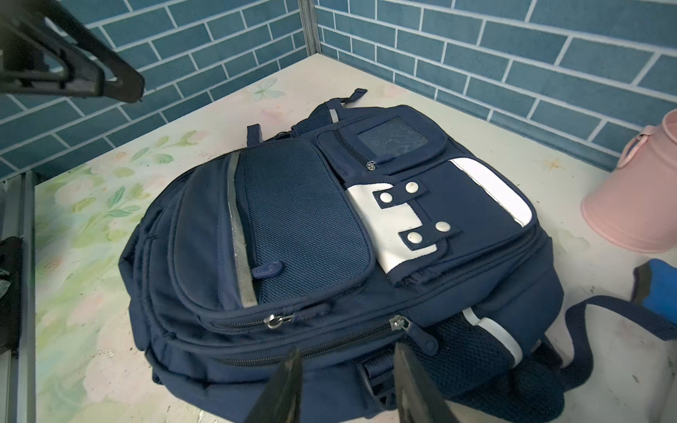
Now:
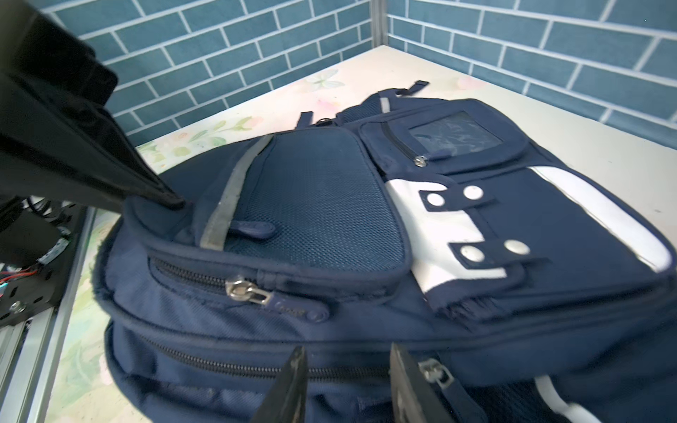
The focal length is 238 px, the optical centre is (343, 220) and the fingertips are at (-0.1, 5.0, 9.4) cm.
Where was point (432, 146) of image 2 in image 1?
[378, 150]
